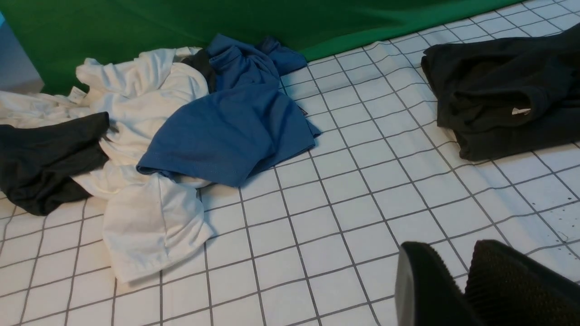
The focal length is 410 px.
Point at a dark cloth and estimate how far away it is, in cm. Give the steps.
Position in the image: (40, 159)
Edges: (51, 125), (60, 204)
Apparent span = sqrt((60 - 51)**2 + (204 - 125)**2) = 80 px
Physical span ~ 10.2 cm
Depth = focal length * physical span / apparent span = 410 * 10.2 / 80 = 52.3 cm
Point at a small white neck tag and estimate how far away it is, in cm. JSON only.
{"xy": [520, 111], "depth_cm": 45.1}
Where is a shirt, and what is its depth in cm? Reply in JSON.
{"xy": [498, 90], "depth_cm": 45.8}
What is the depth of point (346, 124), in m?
0.554
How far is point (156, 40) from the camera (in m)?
0.621
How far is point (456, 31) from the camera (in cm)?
66.6
